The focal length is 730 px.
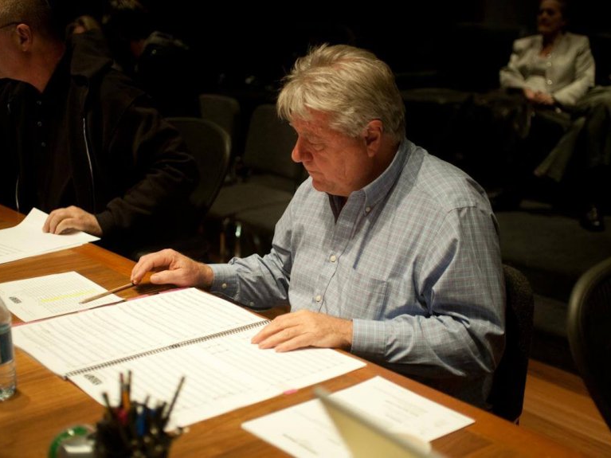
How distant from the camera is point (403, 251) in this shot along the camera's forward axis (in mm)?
1573

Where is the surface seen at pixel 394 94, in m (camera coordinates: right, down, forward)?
(0.20, -0.30, 1.63)

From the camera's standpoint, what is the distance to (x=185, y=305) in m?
1.62

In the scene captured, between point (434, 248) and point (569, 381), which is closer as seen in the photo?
point (434, 248)

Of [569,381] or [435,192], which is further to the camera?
[569,381]

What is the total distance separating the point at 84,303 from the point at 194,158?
43.6 inches

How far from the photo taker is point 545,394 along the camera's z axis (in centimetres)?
285

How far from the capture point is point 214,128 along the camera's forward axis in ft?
8.91

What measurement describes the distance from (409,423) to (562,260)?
2.61 metres

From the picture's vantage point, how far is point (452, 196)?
5.08 ft

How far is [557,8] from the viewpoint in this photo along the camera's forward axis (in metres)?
4.39

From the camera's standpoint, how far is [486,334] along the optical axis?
4.75 ft

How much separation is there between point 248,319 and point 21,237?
96 centimetres

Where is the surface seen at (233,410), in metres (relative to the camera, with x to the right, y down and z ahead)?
(-0.11, 0.29, 1.16)

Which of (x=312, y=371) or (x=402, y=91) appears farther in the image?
(x=402, y=91)

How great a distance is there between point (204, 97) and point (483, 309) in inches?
115

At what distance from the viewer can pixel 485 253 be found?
1.48m

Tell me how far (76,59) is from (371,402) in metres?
1.79

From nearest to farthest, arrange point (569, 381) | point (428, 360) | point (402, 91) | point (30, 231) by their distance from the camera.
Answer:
point (428, 360)
point (30, 231)
point (569, 381)
point (402, 91)

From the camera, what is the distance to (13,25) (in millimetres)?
2406

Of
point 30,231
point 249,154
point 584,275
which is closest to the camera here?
point 584,275

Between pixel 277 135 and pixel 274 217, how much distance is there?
413mm

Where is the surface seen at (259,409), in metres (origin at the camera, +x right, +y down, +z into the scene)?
(-0.07, 0.29, 1.16)
